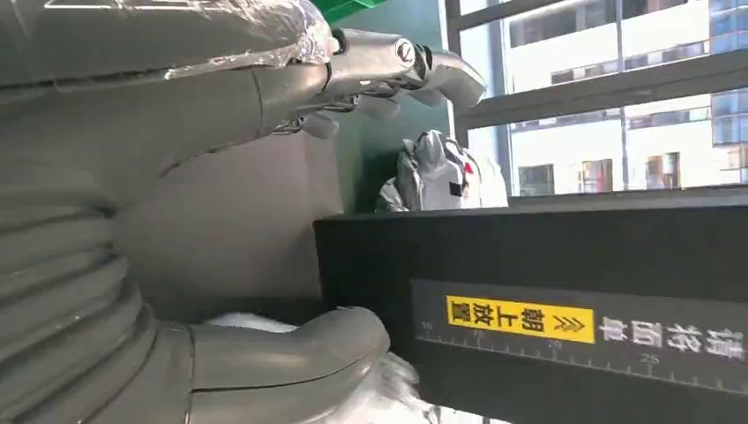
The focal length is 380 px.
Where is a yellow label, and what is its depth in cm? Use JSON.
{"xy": [562, 322], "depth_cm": 23.8}
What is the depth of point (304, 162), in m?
0.34
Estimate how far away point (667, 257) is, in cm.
20.4
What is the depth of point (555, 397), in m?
0.25
